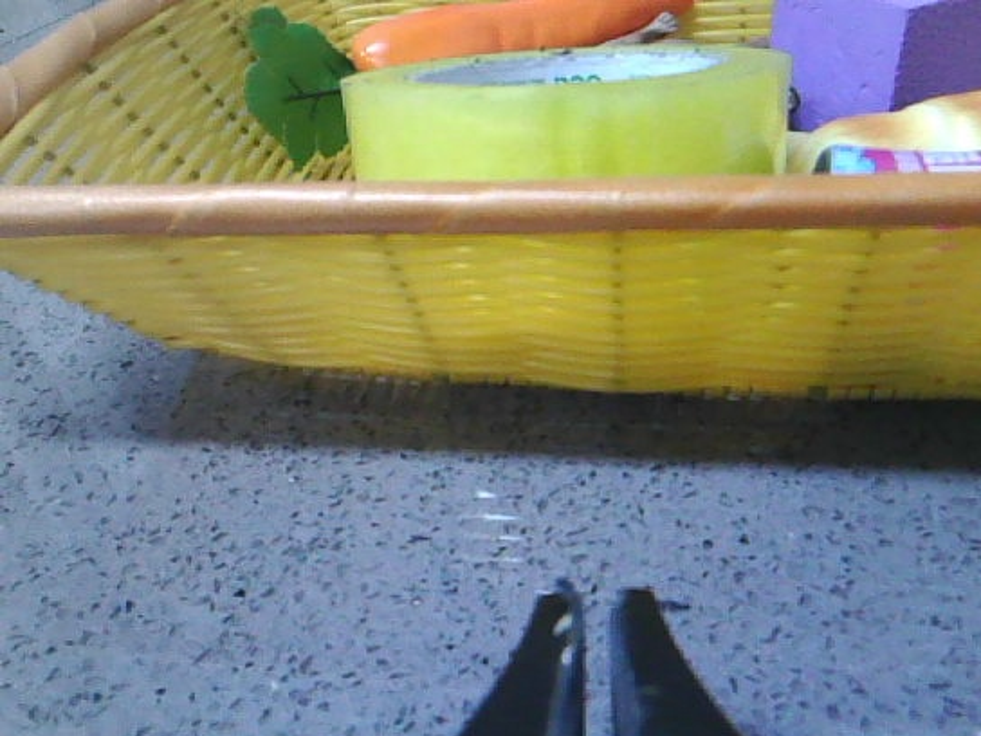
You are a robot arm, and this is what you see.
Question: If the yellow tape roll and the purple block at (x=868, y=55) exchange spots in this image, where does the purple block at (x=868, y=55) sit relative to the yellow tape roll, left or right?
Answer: left

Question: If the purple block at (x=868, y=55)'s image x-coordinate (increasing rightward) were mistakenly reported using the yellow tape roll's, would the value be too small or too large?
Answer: too small

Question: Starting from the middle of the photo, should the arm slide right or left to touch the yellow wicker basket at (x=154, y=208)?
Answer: left

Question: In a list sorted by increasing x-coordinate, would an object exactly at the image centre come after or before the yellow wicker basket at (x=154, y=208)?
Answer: after

